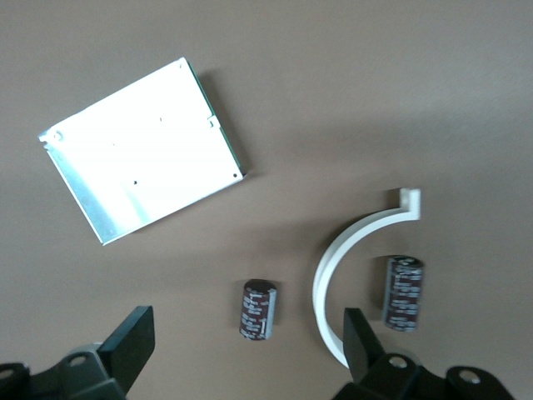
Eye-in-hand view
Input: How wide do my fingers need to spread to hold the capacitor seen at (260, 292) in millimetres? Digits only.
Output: 28
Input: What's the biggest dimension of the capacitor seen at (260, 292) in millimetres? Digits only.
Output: 52
